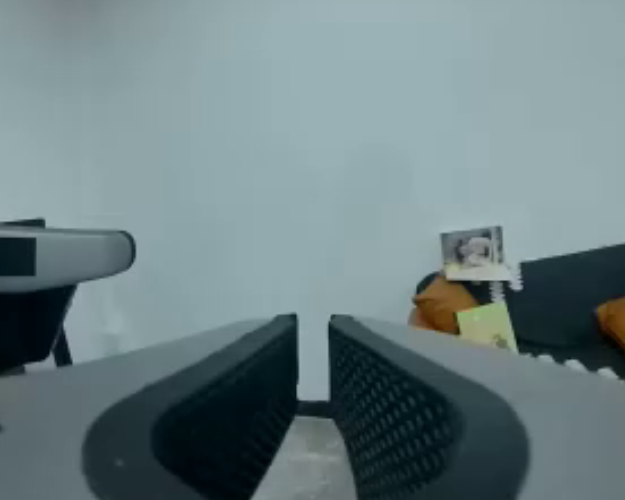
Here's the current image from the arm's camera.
### Where in the image do you see a book, and how far from the camera (in metres)?
(490,324), 0.980 meters

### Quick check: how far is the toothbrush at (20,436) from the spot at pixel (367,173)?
I don't see any toothbrush in this image.

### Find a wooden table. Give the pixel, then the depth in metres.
This photo doesn't show any wooden table.

